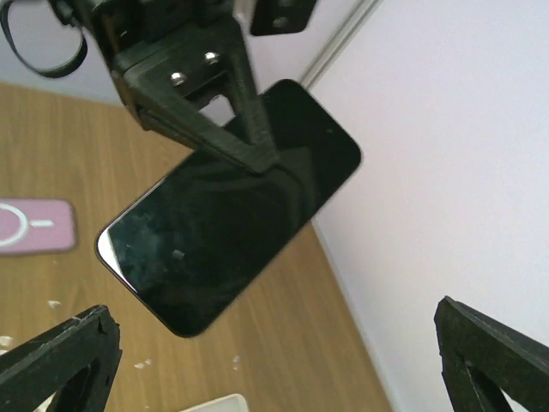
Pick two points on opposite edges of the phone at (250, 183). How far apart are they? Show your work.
Physical size ~ 14.6 cm
Opposite edges: (137, 296), (324, 110)
Apparent size = sqrt((324 - 137)**2 + (296 - 110)**2) = 264 px
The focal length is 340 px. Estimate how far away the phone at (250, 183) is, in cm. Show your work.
Depth = focal length * physical size / apparent size = 340 * 14.6 / 264 = 18.8 cm
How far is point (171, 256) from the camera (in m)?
0.166
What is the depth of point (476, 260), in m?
0.491
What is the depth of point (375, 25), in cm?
63.7
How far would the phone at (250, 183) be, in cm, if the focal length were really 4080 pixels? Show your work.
Depth = focal length * physical size / apparent size = 4080 * 14.6 / 264 = 225.6 cm
